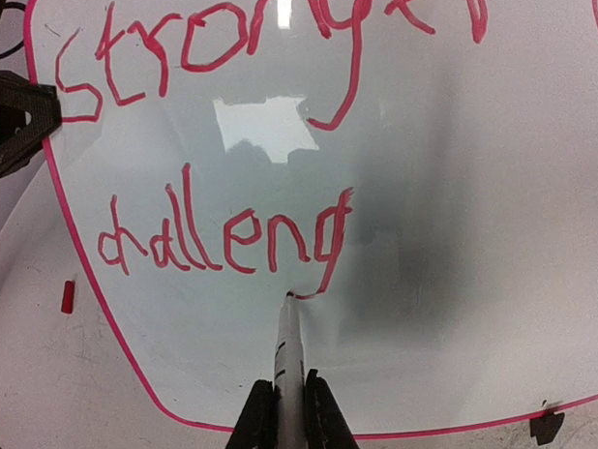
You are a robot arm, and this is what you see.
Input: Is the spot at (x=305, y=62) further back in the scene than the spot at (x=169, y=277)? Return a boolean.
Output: false
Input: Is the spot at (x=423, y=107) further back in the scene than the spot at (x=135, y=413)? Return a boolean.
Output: false
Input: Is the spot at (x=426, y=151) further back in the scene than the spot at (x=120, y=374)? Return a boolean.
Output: false
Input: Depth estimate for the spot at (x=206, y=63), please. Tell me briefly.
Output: In camera coordinates, the spot at (x=206, y=63) has a depth of 4.4 inches.
